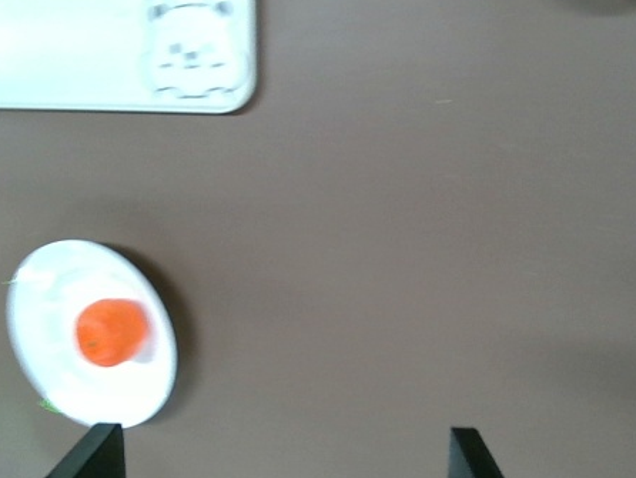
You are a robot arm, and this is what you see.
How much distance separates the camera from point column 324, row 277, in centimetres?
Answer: 54.2
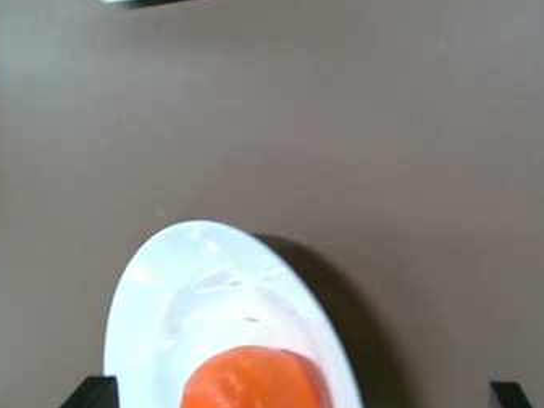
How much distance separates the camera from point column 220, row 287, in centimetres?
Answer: 38.4
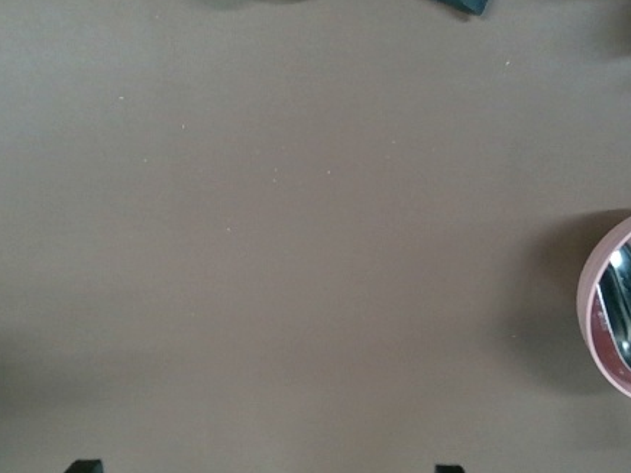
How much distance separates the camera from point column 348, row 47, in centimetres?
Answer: 54.5
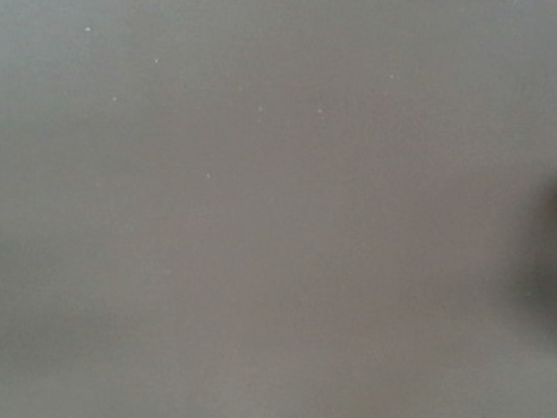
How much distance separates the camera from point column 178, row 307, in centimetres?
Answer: 62.1
